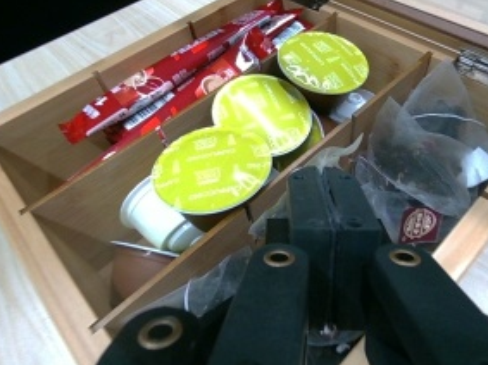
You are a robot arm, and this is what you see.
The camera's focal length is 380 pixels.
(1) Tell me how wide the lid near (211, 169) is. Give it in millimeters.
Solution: Approximately 52 mm.
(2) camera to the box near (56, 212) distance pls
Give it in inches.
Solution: Approximately 6.8 in.
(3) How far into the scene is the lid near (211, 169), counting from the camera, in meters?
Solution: Approximately 0.161 m.
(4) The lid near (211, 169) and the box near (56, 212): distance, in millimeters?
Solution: Approximately 78 mm.
